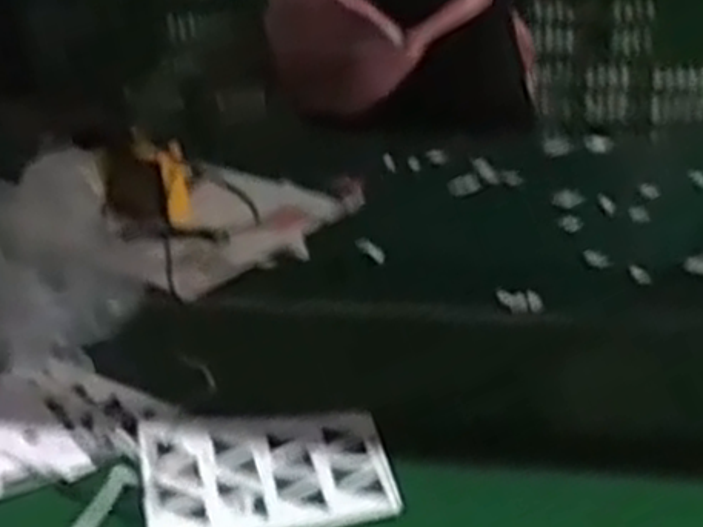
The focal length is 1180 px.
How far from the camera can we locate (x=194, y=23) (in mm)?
2069

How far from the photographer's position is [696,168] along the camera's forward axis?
51.39 inches

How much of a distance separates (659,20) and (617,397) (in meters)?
1.039

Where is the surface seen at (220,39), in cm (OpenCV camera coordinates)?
(-22.7, -38.9, 205.2)

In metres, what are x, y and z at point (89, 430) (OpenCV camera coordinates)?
(-0.197, 0.126, 0.874)

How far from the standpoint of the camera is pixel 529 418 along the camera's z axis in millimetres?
1204

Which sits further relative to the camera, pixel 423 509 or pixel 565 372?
pixel 565 372

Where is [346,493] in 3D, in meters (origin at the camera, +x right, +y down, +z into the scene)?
(-0.003, 0.159, 0.806)

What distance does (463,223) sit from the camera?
1.241 meters

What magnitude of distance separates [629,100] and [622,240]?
3.390 feet

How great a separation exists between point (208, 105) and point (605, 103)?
27.32 inches

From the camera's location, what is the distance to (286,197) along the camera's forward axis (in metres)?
1.219

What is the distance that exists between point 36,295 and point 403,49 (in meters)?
0.632

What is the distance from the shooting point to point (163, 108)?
84.28 inches

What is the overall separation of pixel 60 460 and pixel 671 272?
55.8 centimetres

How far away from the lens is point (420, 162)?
133.2 centimetres

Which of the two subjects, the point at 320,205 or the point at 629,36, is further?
the point at 629,36

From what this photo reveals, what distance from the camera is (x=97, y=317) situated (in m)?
0.995

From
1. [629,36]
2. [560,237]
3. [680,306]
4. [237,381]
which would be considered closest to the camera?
[680,306]

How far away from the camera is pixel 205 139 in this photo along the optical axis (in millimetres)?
2104

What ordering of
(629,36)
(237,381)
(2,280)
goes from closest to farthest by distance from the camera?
1. (2,280)
2. (237,381)
3. (629,36)

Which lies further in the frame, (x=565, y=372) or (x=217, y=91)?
(x=217, y=91)

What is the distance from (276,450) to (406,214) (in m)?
0.476
